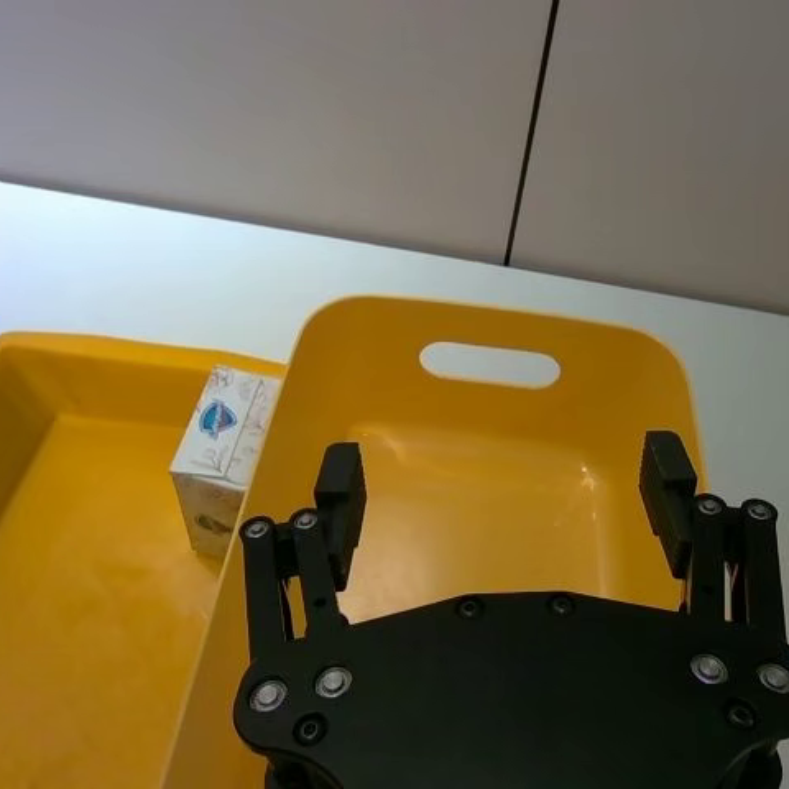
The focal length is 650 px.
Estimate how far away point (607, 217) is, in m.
0.478
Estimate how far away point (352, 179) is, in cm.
48.3
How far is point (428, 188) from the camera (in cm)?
47.8
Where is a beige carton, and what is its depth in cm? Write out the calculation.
Location: (226, 452)
Edge pixels: (180, 444), (252, 470)
Size in pixels = √((252 - 180)² + (470 - 444)²) = 77 px
Physical size ≈ 3.4 cm
Depth = focal length · physical size / size in pixels = 650 · 3.4 / 77 = 28.7 cm
